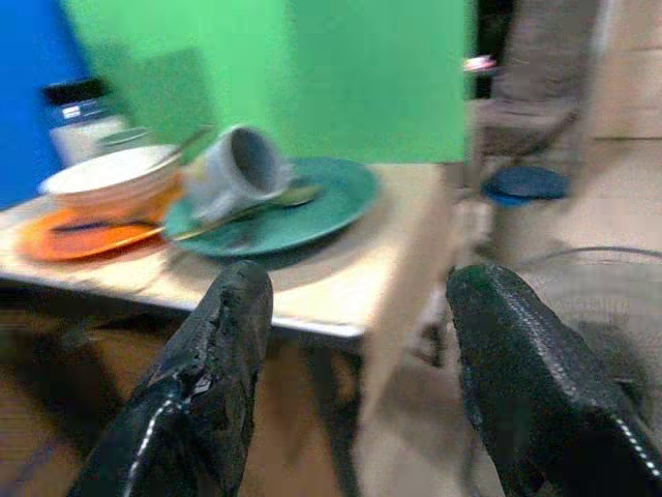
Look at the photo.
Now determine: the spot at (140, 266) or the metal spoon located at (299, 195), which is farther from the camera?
The metal spoon located at (299, 195)
